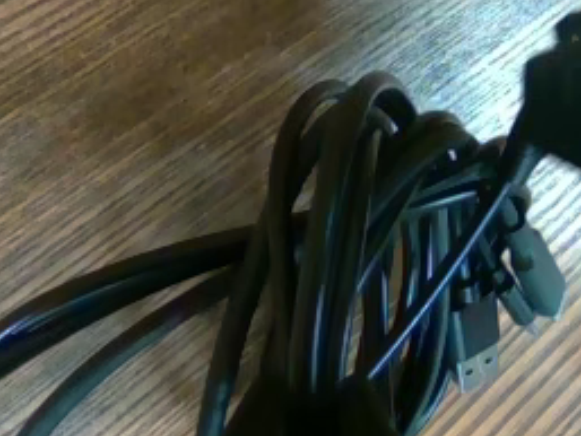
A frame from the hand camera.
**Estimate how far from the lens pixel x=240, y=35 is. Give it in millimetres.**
145 mm

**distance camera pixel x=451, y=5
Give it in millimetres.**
168 mm

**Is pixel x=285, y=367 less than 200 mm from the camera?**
yep

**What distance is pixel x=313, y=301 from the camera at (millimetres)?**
93 mm

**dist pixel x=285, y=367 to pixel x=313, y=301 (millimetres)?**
9 mm

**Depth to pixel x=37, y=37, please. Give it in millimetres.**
127 mm

